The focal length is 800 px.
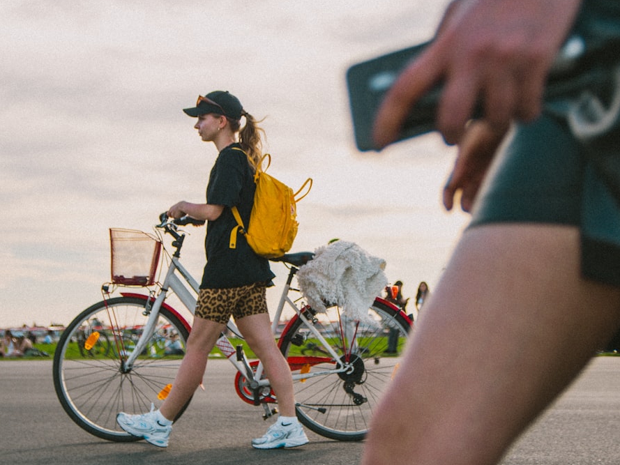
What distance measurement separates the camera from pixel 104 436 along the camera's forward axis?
5.07 m

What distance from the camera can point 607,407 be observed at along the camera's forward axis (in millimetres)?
6525

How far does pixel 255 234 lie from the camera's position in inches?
186

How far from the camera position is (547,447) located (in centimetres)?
465

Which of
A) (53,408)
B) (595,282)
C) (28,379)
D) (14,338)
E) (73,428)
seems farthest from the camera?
(14,338)

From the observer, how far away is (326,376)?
17.2ft

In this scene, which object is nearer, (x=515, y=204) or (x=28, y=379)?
(x=515, y=204)

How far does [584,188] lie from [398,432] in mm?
351

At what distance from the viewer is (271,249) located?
15.6 ft

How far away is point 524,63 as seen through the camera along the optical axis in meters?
0.74

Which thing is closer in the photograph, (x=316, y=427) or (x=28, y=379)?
(x=316, y=427)

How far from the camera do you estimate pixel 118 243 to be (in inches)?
209

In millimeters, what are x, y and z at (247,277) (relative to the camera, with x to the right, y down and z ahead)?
(-364, 266, 4674)

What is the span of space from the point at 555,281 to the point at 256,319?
394cm

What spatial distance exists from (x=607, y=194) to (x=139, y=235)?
15.3 ft

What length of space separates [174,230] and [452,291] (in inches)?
177

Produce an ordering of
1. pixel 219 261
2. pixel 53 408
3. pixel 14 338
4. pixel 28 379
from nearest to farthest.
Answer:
pixel 219 261
pixel 53 408
pixel 28 379
pixel 14 338

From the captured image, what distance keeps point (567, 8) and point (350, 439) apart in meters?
4.61

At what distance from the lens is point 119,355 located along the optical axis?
17.5ft

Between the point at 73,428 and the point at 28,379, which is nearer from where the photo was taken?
the point at 73,428

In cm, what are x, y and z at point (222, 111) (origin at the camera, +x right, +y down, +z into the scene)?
(-54, -75, 495)

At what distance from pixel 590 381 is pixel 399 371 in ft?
29.6

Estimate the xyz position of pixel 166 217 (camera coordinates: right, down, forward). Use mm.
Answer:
(-940, -95, 5238)
